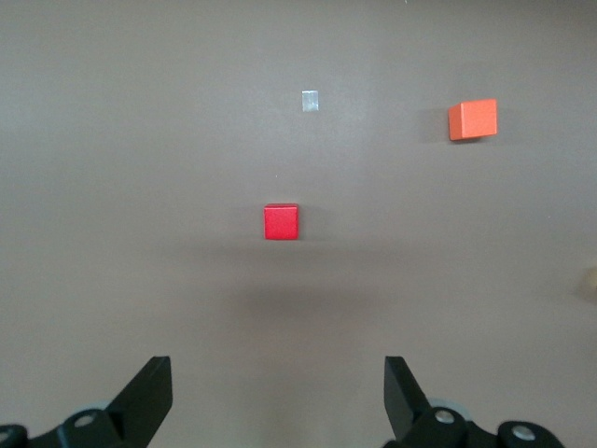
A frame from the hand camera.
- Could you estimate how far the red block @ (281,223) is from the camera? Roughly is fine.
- 54 centimetres.
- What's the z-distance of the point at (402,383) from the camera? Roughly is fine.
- 13 centimetres.
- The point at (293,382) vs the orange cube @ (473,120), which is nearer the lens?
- The orange cube @ (473,120).
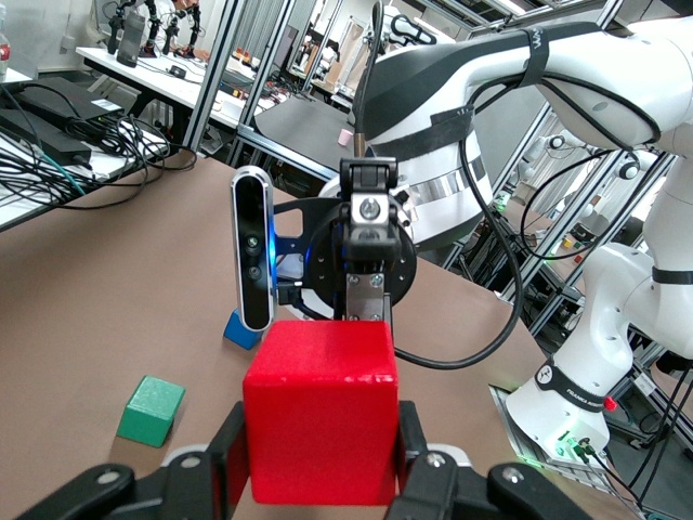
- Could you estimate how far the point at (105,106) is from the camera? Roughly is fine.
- 118 centimetres.
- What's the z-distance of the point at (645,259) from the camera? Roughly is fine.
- 75 centimetres.
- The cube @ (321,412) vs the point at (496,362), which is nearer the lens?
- The cube @ (321,412).
